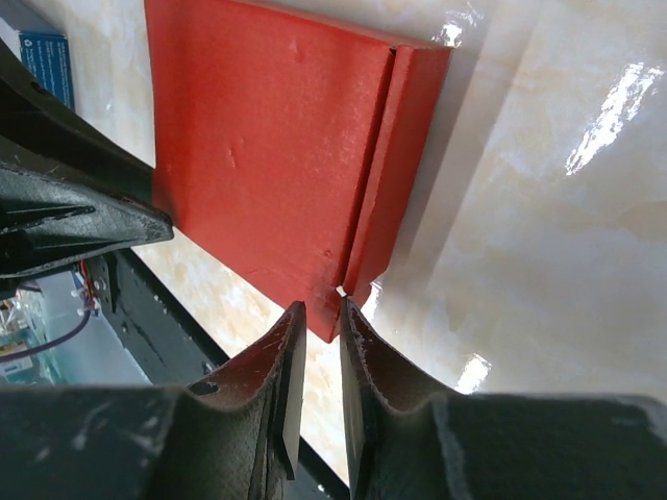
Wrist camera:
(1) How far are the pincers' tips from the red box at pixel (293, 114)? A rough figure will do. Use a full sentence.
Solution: The straight-line distance between the gripper tips and the red box is 3 inches.
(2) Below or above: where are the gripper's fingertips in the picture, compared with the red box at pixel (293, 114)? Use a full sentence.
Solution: In the picture, the gripper's fingertips are below the red box at pixel (293, 114).
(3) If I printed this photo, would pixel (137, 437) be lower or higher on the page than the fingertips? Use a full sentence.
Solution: Pixel (137, 437) is lower in the photo.
